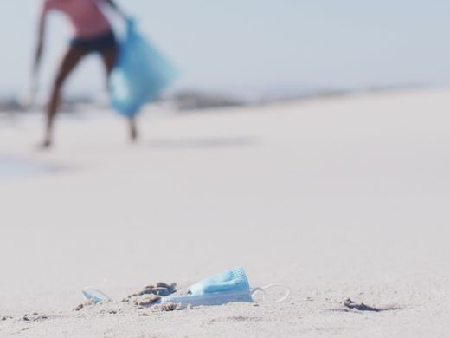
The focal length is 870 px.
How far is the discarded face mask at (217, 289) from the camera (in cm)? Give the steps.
Edges: (160, 299), (290, 292)
Real span ≈ 27.6 cm
Apparent span = sqrt((290 - 160)^2 + (299 - 292)^2) = 130 px
Distance = focal length * real span / apparent span = 870 * 27.6 / 130 = 184.7 cm
